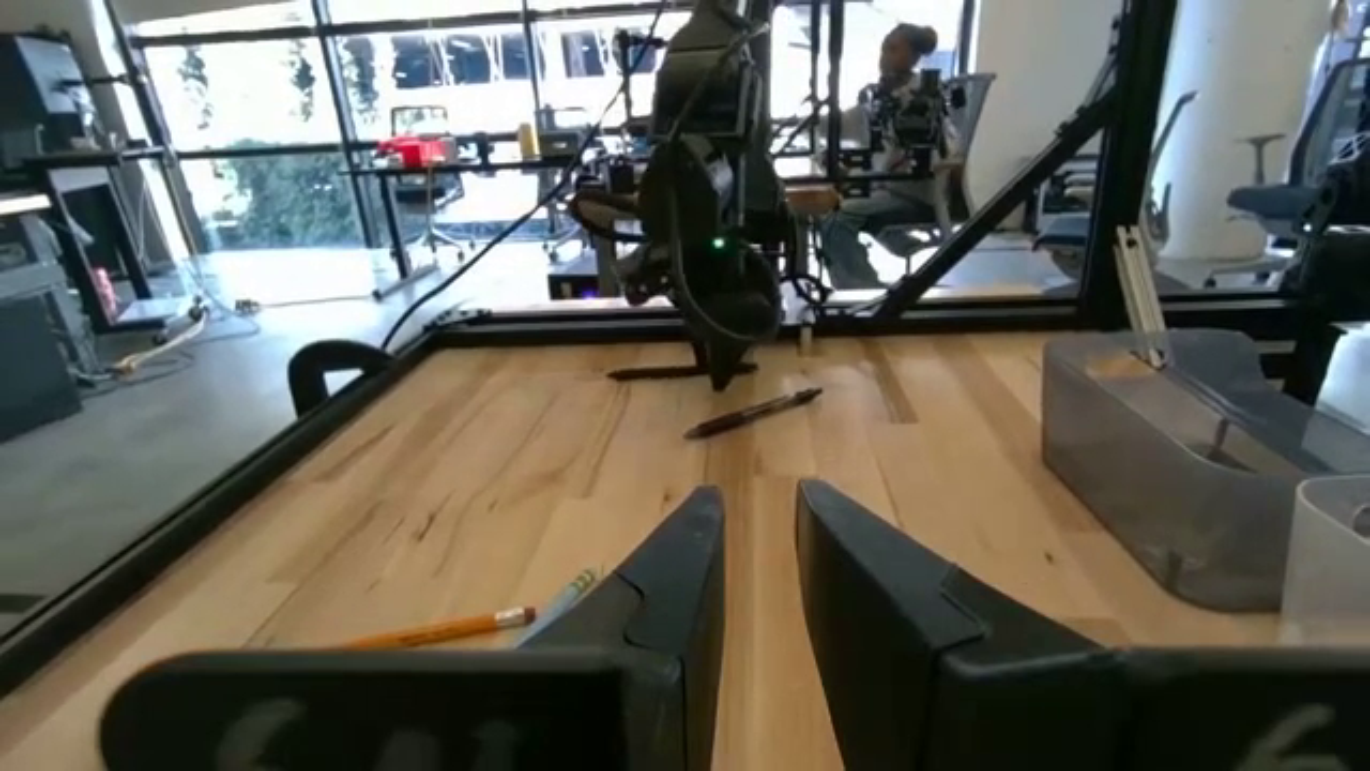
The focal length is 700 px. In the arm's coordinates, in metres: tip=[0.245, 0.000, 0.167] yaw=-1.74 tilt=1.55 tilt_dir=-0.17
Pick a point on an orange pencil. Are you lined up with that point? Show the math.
Orange pencil: at (516, 617)
Where the gripper would land if lowered vertically: below the picture
Error right in the picture ~ -0.106 m
Error up in the picture ~ 0.197 m
Picture right, in the arm's axes = (cos(yaw), sin(yaw)) = (cos(-1.74), sin(-1.74)) = (-0.168, -0.986)
Picture up, in the arm's axes = (-sin(yaw), cos(yaw)) = (0.986, -0.168)
Move = error right * picture right + error up * picture up = -0.106 * (-0.168, -0.986) + 0.197 * (0.986, -0.168) = (0.212, 0.071) m
New position = tip + move = (0.245, 0.000) + (0.212, 0.071) = (0.457, 0.071) m
Length of the move = sqrt(0.212**2 + 0.071**2) = 0.224 m
Lined up (within 0.02 m)? 0.224 >= 0.02, so no
